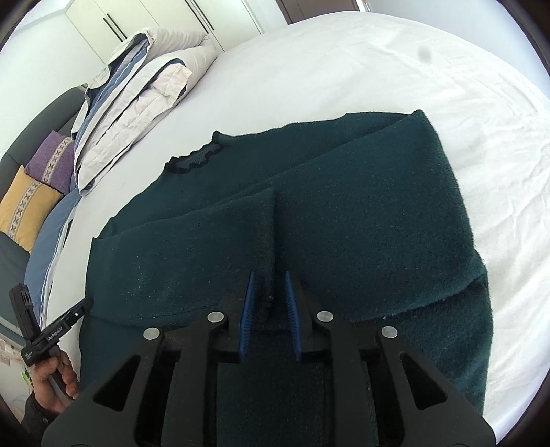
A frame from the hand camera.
### At what distance from the camera does the sweater @ 361,220 appear in millimeters? No need to be exact.
around 128 millimetres

### Pixel 100,222 is further than pixel 368,258 by how much in millimeters? No need to be exact.
around 268 millimetres

### How far into the scene is pixel 364,98, counting from the camera in millimeters? No need to be exact.
around 204 millimetres

### Who's farther from the camera here, pixel 246,268 or pixel 225,84?
pixel 225,84

### Compute the norm of the vector from the sweater @ 361,220 to pixel 364,98. Answer in millimeters. No need to be exact.
around 174 millimetres

